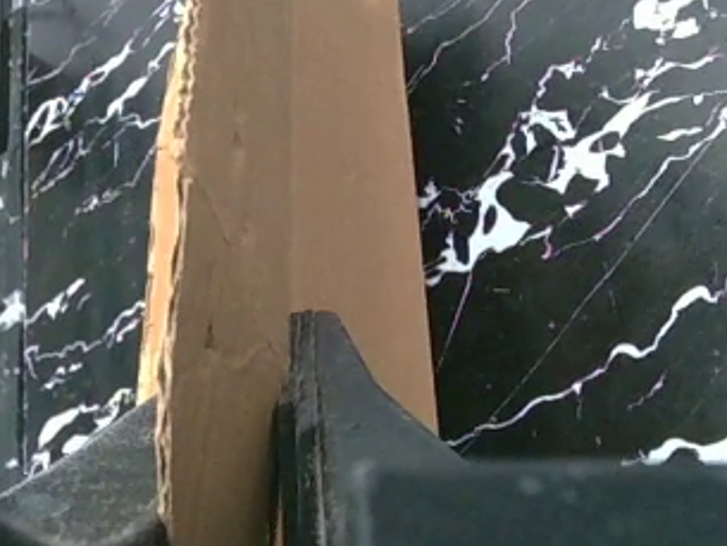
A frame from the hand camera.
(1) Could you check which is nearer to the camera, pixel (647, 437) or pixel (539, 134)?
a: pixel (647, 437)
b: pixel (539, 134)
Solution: a
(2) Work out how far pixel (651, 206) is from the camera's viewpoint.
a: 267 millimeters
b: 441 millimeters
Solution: a
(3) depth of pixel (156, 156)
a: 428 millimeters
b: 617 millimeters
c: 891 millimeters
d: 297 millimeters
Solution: a
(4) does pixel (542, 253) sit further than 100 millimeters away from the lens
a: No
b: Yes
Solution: b
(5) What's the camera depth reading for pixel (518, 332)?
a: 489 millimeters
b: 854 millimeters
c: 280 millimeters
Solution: c
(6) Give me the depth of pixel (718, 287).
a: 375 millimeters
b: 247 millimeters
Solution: b
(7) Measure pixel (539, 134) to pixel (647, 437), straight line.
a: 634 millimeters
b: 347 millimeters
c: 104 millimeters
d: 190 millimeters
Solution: c
